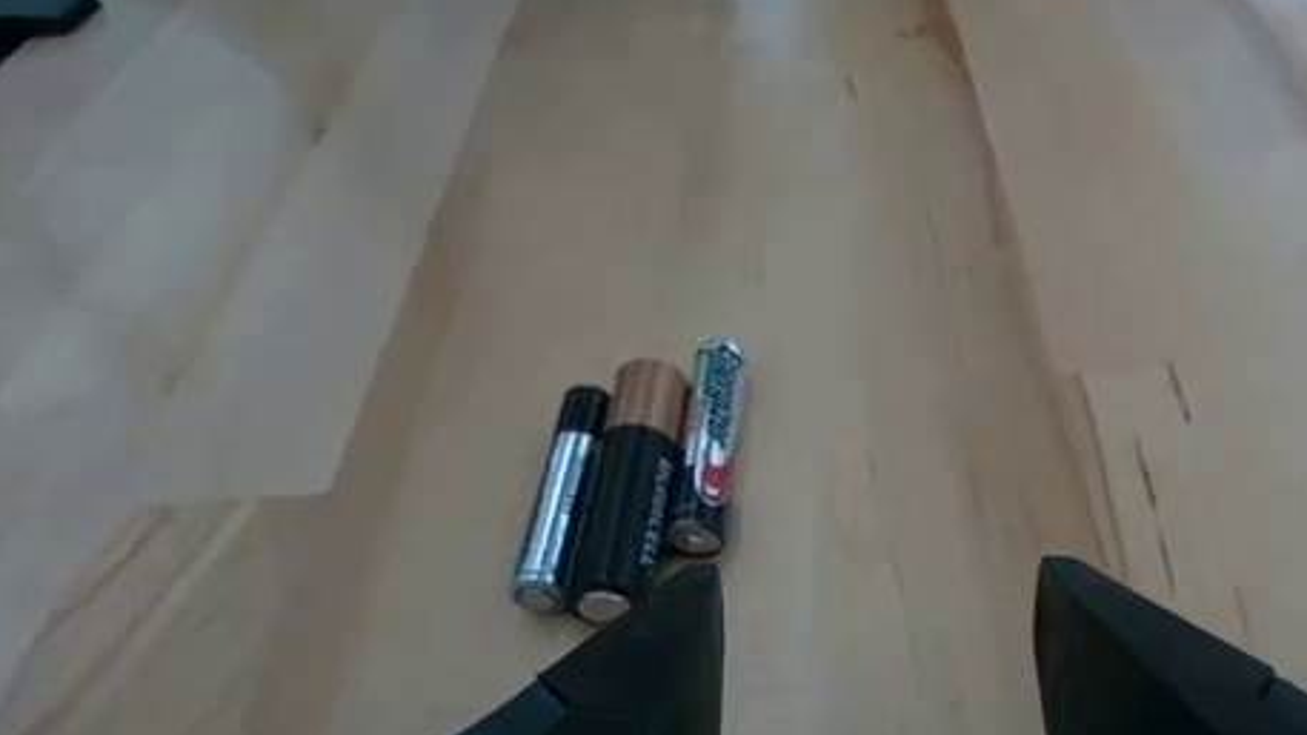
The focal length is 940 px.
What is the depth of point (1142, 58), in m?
0.24
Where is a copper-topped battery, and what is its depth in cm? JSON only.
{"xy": [647, 381], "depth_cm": 16.7}
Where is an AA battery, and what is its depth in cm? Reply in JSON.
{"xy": [636, 464], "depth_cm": 15.6}
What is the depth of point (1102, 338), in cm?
17.7
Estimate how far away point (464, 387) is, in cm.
19.0
